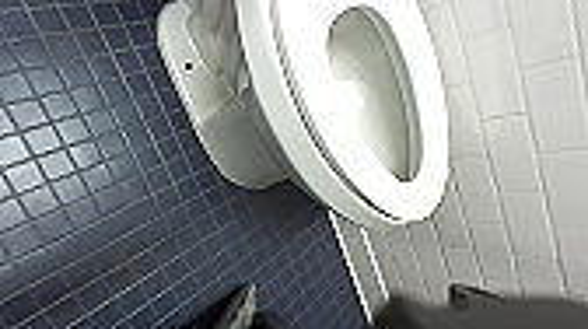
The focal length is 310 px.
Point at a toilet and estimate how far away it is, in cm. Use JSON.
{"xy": [306, 75], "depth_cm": 40.4}
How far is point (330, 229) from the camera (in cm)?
105.4
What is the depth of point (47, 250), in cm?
58.4
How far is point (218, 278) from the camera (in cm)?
78.8
